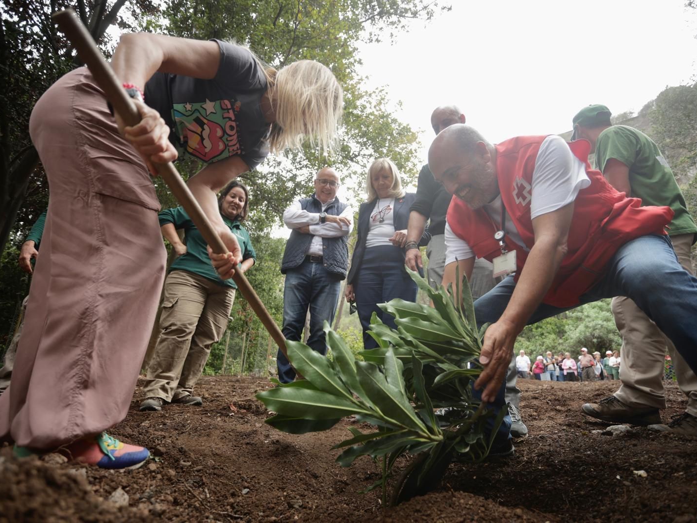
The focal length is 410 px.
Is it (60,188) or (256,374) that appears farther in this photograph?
(256,374)

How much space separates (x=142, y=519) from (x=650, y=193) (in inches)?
124

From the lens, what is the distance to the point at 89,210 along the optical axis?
50.5 inches

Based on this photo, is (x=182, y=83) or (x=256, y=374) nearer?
(x=182, y=83)

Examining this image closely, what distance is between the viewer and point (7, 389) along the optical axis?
1208 millimetres

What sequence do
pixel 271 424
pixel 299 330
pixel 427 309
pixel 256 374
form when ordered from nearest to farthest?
pixel 271 424, pixel 427 309, pixel 299 330, pixel 256 374

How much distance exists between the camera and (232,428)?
95.4 inches

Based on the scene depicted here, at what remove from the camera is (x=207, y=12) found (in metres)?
7.21

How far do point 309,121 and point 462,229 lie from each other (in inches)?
39.4

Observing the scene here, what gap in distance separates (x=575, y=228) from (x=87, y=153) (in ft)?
6.18

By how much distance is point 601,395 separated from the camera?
12.7 feet

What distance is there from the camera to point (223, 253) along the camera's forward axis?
167cm

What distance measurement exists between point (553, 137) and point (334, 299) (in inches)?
88.7

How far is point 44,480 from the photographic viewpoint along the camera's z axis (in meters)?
0.72

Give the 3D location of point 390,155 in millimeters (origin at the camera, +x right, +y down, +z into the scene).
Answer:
(1094, -2766, 10640)

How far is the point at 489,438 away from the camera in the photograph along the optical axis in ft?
5.48

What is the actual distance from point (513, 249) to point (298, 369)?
1293 millimetres

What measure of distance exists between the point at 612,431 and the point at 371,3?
35.5 feet

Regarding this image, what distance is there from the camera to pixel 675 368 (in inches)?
94.7

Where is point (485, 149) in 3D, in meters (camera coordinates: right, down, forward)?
(0.67, -0.54, 1.97)

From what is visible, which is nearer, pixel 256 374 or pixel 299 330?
pixel 299 330

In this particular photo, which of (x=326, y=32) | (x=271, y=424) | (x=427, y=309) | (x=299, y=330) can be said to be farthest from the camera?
(x=326, y=32)

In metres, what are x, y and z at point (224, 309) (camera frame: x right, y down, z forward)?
(-1.04, 0.41, 3.49)
